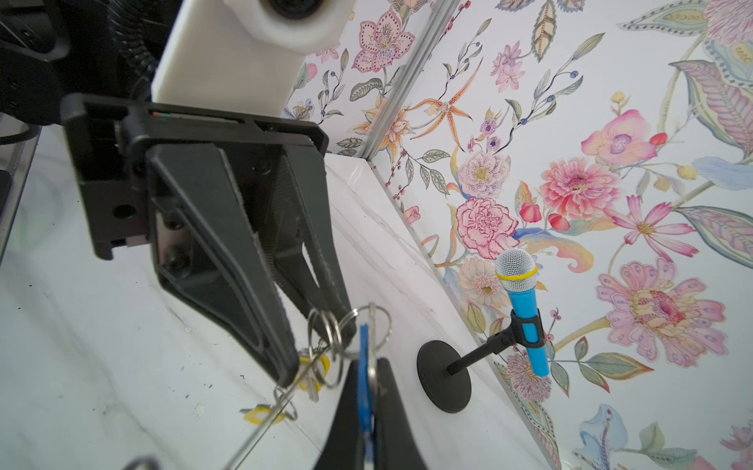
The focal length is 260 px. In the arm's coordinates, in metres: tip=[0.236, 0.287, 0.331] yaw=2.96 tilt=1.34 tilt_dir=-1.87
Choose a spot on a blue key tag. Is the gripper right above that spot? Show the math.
Blue key tag: pixel (364, 366)
Where the gripper would land: below the image
Gap right in the image ≈ -0.010 m
Gap up in the image ≈ -0.007 m (measured parallel to the ground, though from here the point appears above the landing spot)
Image right, in the arm's axes = (cos(yaw), sin(yaw)) = (cos(2.96), sin(2.96)) = (-0.984, 0.181)
Image up, in the arm's axes = (-sin(yaw), cos(yaw)) = (-0.181, -0.984)
Move = gap right · image right + gap up · image up = -0.010 · (-0.984, 0.181) + (-0.007) · (-0.181, -0.984) = (0.011, 0.005) m
Goal = tip + move = (0.236, 0.287) + (0.011, 0.005) = (0.247, 0.292) m
Length of the move = √(0.011² + 0.005²) = 0.012 m
Lined up (within 0.02 m)? 0.012 < 0.02, so yes
